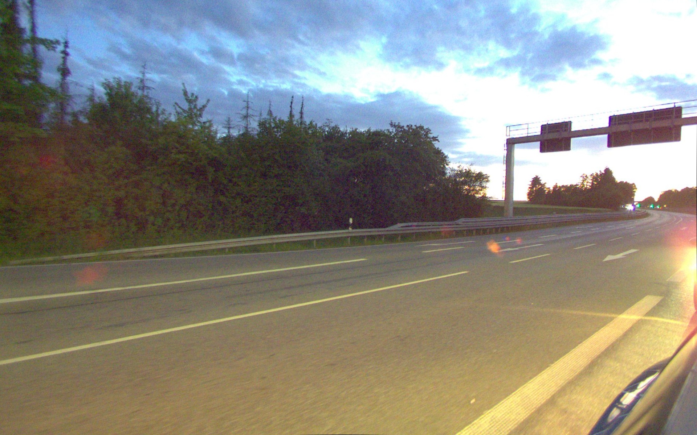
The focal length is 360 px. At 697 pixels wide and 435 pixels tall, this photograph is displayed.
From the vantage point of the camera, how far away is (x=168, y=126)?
1730cm

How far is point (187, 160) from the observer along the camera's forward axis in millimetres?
16864

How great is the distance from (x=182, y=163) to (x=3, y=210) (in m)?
6.60

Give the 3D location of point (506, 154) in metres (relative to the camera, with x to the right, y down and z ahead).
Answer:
(14.14, -4.92, 31.26)

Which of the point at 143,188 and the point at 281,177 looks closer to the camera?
the point at 143,188

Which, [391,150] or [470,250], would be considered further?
[391,150]

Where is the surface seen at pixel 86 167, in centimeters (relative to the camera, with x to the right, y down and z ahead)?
(-1111, -189, 1555)

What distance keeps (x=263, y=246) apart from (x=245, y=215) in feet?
15.3

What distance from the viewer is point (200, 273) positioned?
887 cm

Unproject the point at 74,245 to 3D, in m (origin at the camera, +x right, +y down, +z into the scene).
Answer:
(-10.48, 1.20, 14.00)

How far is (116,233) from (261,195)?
6760mm

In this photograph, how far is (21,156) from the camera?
13480 mm

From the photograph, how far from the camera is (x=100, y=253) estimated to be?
11.8m

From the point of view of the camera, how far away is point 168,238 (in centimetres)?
1593

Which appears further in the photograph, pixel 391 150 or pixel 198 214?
pixel 391 150

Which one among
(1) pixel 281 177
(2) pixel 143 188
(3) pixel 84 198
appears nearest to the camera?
(3) pixel 84 198

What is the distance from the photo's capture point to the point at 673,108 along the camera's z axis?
24017mm

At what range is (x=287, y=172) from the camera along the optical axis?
21.5m

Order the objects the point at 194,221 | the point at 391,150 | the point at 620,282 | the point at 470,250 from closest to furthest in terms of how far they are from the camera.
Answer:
the point at 620,282 < the point at 470,250 < the point at 194,221 < the point at 391,150

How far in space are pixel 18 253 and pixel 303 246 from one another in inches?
395

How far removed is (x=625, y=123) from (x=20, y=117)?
34.2 metres

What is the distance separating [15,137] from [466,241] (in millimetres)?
20210

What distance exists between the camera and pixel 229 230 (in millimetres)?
18118
